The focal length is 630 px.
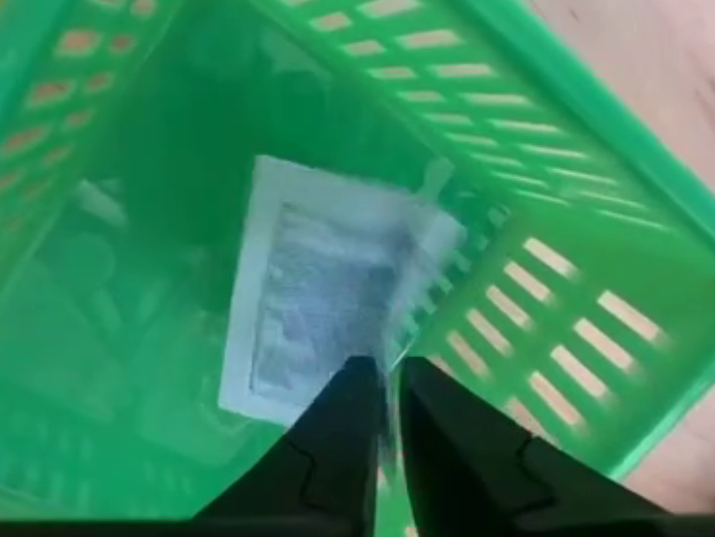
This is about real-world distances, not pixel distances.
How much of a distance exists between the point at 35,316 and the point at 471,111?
0.096 m

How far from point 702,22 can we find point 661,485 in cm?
14.5

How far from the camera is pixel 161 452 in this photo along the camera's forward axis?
153 millimetres

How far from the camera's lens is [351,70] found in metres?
0.124

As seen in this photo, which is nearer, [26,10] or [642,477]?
[26,10]

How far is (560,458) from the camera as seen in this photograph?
0.232 feet

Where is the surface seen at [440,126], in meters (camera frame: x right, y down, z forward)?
(0.017, -0.028, 0.129)

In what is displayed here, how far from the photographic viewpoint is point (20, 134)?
0.256 feet

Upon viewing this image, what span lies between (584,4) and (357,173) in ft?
0.195

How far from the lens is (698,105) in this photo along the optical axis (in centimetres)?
15.3

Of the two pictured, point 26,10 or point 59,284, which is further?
point 59,284

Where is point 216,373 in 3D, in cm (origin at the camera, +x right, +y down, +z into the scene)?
(-3.3, 2.5, 14.8)

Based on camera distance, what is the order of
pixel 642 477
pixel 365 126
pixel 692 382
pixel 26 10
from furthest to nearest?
pixel 642 477, pixel 365 126, pixel 692 382, pixel 26 10

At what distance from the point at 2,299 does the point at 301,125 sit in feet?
0.231

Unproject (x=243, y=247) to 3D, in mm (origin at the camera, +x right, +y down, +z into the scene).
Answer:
(-23, -4, 127)

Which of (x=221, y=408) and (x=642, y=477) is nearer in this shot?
(x=221, y=408)

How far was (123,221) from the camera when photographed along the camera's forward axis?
0.416 feet

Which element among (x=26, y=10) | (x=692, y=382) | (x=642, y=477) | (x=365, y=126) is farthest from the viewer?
(x=642, y=477)

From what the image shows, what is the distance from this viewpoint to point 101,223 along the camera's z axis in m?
0.126

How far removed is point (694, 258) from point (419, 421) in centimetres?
5.4

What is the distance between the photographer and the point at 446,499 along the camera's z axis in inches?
3.13

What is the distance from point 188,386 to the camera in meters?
0.147

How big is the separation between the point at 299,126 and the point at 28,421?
89 mm
